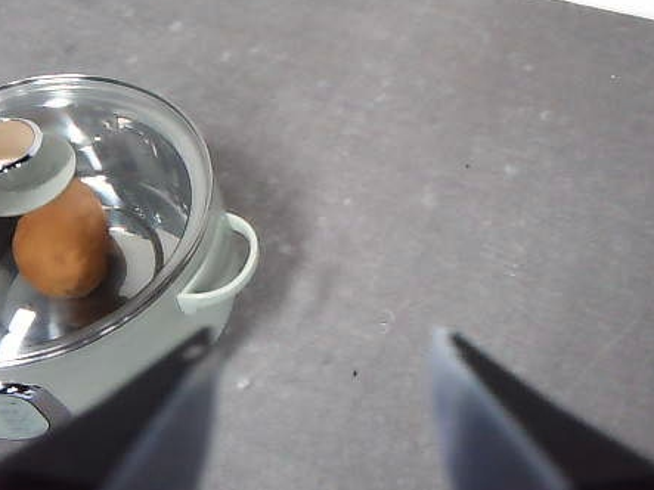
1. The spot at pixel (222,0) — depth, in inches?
The depth is 30.8 inches.
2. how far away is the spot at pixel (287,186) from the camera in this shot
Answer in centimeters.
I'd estimate 62.2 centimeters.
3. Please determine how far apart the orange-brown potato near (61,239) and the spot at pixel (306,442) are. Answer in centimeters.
Somewhere around 22.5 centimeters.
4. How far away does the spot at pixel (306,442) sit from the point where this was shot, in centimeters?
48.8 centimeters.
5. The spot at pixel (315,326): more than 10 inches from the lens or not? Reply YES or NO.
YES
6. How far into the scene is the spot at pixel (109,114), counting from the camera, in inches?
19.7 inches or so.
